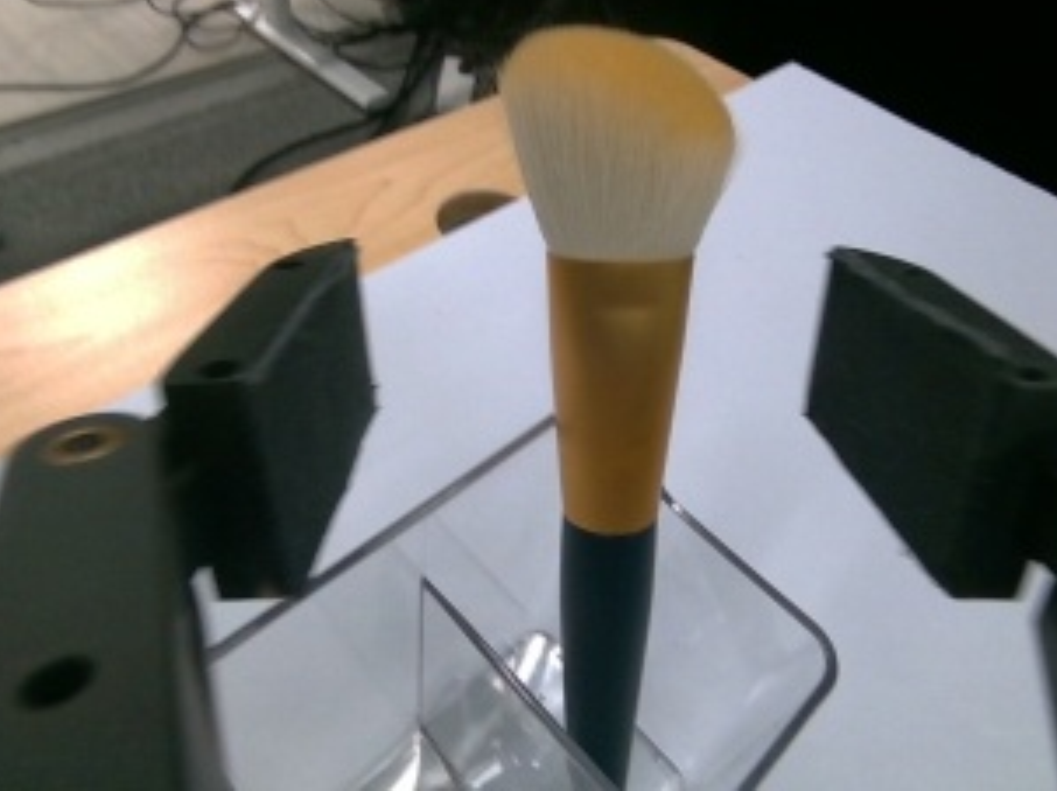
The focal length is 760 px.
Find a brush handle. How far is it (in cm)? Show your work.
Pixel: (603, 558)
Edge pixels: (565, 654), (642, 654)
Size in pixels = 642 - 565 = 77 px
Actual size ≈ 1.4 cm
Depth = focal length · actual size / size in pixels = 760 · 1.4 / 77 = 13.8 cm
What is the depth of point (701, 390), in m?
0.29
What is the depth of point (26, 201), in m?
1.26
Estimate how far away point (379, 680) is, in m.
0.14
